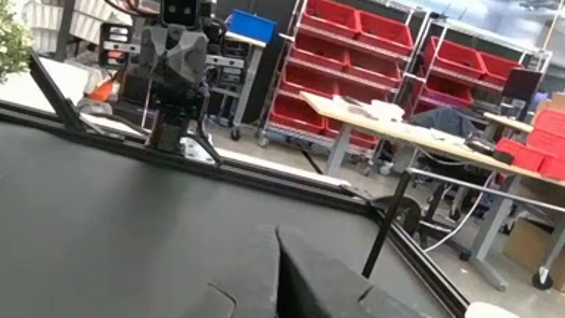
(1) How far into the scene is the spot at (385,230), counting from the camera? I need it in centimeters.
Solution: 35.9 centimeters
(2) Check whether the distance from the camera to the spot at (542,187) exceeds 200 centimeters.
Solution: Yes
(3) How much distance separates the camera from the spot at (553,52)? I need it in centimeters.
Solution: 535.6 centimeters
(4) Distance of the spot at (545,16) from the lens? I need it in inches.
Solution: 213.4 inches
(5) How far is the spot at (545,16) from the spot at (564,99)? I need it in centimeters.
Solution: 268.9 centimeters
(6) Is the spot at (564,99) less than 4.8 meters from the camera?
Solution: Yes
